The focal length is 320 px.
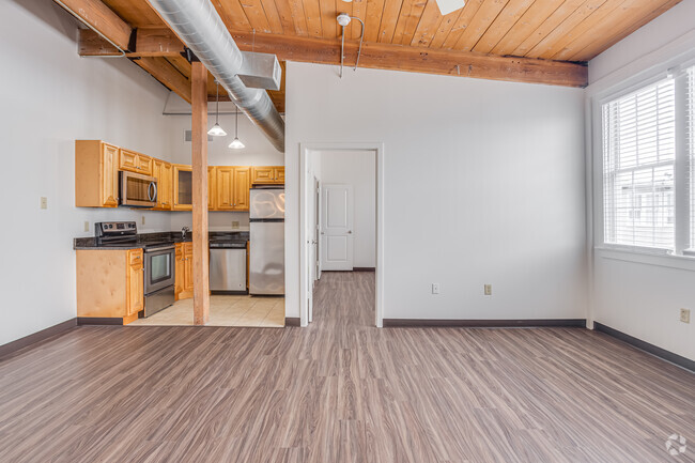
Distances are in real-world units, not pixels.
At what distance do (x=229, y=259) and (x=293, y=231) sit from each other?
2.05 m

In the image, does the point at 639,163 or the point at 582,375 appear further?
the point at 639,163

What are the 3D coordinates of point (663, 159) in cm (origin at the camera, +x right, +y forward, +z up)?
(283, 286, 64)

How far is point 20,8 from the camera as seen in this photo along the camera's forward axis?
3.01 meters

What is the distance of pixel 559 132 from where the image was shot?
369 centimetres

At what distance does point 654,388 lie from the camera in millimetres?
2305

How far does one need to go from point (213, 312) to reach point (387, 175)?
2.83 metres

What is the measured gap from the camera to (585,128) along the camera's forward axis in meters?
3.68

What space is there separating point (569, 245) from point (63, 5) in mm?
5594

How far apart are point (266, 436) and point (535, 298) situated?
3.26 meters

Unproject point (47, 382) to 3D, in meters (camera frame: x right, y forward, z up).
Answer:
(-2.21, 2.36, -1.11)

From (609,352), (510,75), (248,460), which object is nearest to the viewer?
(248,460)

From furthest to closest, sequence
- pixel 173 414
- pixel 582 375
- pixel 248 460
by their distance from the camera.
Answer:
pixel 582 375, pixel 173 414, pixel 248 460

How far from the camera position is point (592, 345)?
3.13m

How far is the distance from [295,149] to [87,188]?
2.42 metres

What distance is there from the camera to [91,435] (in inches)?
70.3

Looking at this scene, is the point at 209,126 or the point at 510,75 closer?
the point at 510,75

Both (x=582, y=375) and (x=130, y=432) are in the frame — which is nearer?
(x=130, y=432)

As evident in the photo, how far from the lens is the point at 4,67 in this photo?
287 cm

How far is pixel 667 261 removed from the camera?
2803 mm

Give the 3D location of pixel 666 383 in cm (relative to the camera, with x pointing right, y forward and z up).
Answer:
(238, 238, -113)

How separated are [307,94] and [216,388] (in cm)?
304

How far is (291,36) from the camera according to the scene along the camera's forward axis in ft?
11.4
